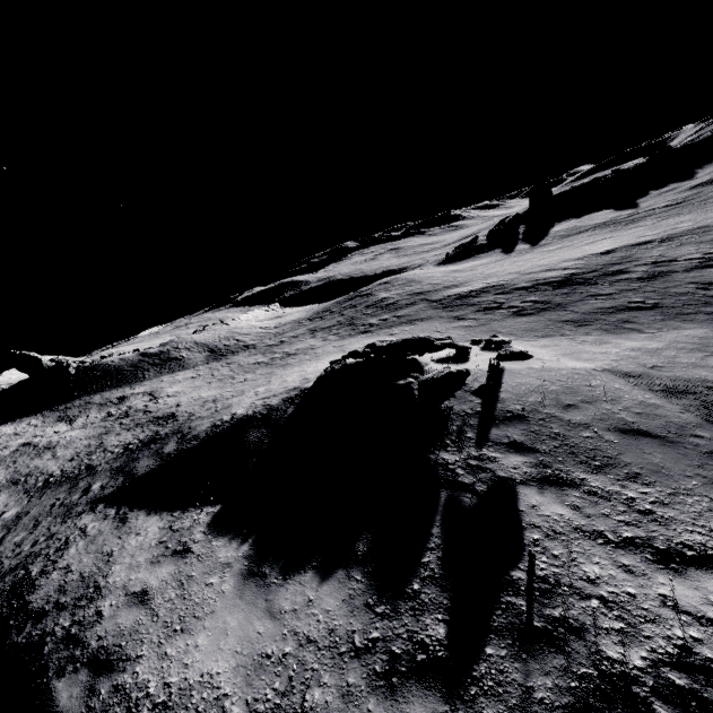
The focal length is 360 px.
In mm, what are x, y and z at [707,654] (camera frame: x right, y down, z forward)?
(3918, 3324, 3998)

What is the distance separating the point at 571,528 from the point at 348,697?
408 cm

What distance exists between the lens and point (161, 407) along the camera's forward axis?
22.2m

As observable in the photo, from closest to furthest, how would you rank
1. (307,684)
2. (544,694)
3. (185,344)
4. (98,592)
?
(544,694), (307,684), (98,592), (185,344)

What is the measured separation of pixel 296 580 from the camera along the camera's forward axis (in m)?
6.28

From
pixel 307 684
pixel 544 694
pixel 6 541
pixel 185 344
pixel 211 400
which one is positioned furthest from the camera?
pixel 185 344

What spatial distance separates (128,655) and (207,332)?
4061cm

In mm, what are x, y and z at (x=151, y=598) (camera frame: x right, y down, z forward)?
(-3886, 4593, 6870)

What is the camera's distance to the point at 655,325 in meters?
11.7

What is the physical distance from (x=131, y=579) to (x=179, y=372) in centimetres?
2539

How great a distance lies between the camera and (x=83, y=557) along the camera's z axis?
8.68 metres

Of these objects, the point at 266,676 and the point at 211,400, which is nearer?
the point at 266,676

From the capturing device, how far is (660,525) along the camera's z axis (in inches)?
224

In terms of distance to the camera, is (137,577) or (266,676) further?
(137,577)

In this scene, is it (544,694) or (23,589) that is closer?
(544,694)

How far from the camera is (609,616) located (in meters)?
4.48

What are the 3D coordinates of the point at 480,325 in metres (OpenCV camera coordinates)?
(5.58, -1.37, 16.21)

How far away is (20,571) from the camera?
897 cm

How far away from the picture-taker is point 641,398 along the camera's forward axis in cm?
861

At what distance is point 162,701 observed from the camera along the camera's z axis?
5.07 m

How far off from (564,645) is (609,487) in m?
3.38

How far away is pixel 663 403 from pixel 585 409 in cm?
164

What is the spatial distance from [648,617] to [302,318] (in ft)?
117
